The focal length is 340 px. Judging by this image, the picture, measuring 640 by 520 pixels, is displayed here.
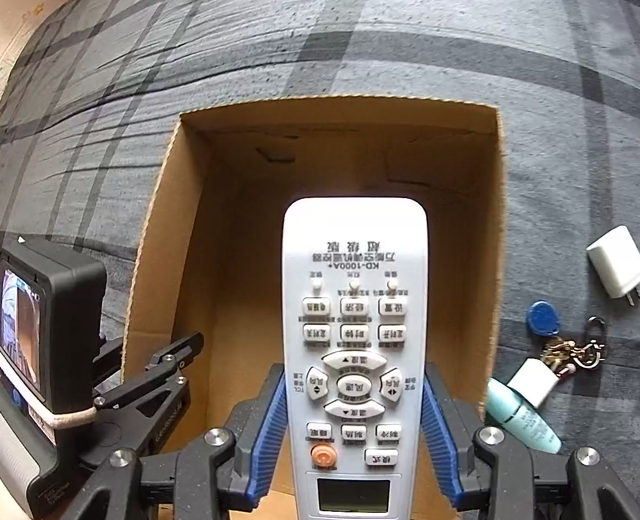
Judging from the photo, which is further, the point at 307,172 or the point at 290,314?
the point at 307,172

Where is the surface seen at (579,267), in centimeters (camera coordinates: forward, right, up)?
(22.1, 21.5, -0.2)

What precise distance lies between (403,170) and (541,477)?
229mm

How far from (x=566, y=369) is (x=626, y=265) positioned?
0.102 meters

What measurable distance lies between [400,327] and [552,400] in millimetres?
212

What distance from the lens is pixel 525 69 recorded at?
10.53 inches

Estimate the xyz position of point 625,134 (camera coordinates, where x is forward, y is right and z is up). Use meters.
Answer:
(0.222, 0.307, 0.141)

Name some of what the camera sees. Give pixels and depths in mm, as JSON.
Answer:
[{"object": "small white cube", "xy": [535, 380], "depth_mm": 200}, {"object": "white charger plug", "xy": [617, 261], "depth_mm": 193}, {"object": "open cardboard box", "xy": [495, 244], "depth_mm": 152}, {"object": "mint tube", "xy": [523, 417], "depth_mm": 195}, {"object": "white remote control", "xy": [354, 343], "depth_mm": 101}]

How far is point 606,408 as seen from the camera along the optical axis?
18.3 cm

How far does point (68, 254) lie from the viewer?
4.55 inches

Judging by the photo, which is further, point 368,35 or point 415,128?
point 368,35

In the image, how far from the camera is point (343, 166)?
0.856 feet

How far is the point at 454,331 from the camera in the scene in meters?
0.240

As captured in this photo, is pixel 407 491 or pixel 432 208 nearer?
pixel 407 491

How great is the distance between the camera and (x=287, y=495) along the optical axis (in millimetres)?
244

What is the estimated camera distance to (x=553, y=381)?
0.640 ft

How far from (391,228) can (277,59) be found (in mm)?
355

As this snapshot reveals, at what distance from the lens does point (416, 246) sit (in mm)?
100
